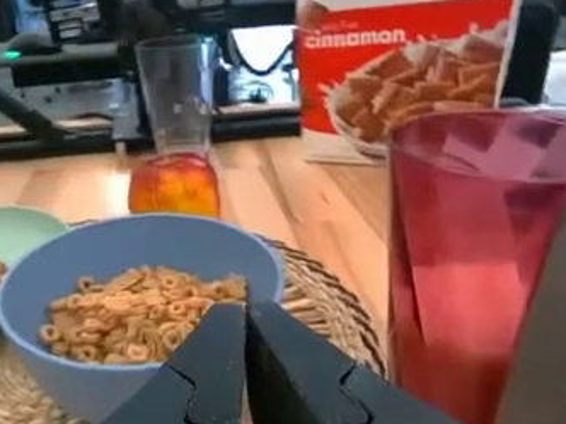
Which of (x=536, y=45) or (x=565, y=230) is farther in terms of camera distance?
(x=536, y=45)

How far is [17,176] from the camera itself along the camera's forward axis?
0.640 m

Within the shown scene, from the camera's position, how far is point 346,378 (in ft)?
0.238

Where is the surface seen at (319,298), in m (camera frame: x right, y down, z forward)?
(0.024, 0.061, 0.397)

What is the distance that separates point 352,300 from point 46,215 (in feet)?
0.892

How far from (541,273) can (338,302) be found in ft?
0.708

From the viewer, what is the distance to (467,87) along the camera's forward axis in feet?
1.917

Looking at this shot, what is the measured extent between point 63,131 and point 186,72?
0.223m

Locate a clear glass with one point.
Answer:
(173,89)

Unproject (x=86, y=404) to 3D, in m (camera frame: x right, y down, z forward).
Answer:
(-0.086, 0.084, 0.230)

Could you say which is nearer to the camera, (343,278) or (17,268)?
(17,268)

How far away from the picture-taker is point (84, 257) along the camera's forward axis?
1.103 ft

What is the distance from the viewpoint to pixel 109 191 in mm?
591

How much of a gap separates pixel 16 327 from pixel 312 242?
277 mm

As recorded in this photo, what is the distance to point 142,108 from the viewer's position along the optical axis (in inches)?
28.08

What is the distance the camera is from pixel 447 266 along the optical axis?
0.730ft

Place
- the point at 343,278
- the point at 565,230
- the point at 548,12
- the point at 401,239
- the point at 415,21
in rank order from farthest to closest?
the point at 548,12 → the point at 415,21 → the point at 343,278 → the point at 401,239 → the point at 565,230

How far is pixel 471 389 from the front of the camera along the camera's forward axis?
0.242m
